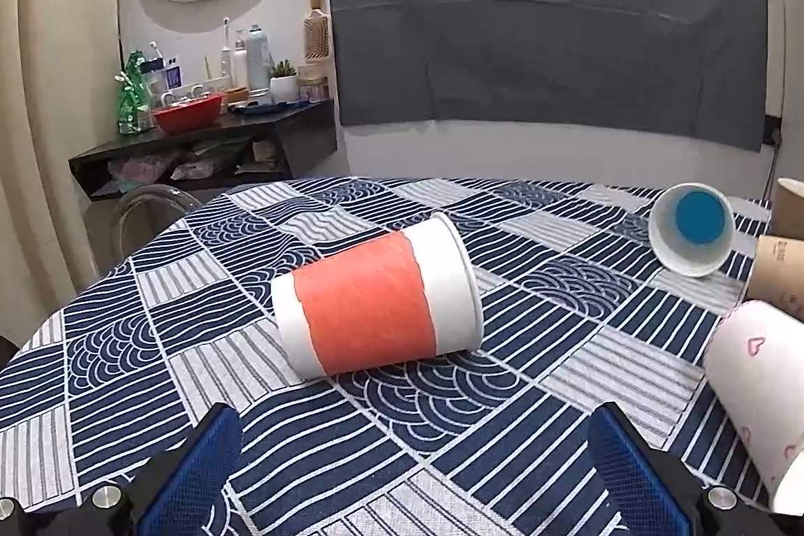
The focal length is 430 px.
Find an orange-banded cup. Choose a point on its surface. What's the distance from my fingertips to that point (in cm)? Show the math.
Where the fingertips would meet: at (411, 399), depth ~ 13.1 cm
Orange-banded cup: at (399, 295), depth ~ 18.9 cm
Ahead = object depth - fingertip depth = 18.9 - 13.1 = 5.8 cm
Right of the fingertips ~ -0.5 cm
Down from the fingertips ~ -3.1 cm
Distance = sqrt(ahead**2 + right**2 + down**2) = sqrt(5.8**2 + (-0.5)**2 + (-3.1)**2) = 6.6 cm
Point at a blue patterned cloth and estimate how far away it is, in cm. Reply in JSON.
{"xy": [415, 532], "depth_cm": 14.0}
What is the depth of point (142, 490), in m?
0.07
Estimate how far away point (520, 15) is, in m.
0.83
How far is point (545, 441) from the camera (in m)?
0.17
